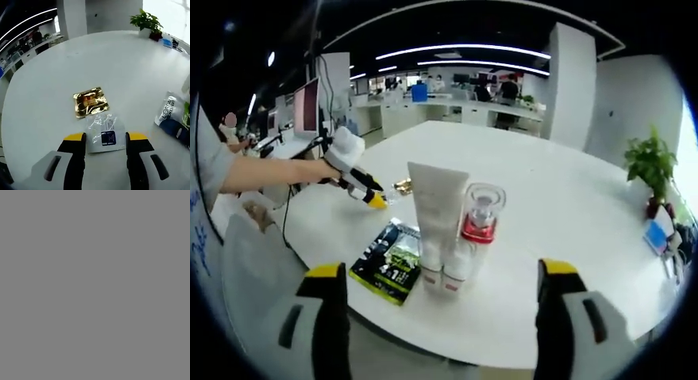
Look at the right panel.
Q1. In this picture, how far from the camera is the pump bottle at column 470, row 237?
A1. 159 millimeters.

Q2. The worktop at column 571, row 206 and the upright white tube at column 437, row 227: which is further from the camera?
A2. The worktop.

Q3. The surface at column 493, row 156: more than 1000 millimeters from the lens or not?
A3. Nope.

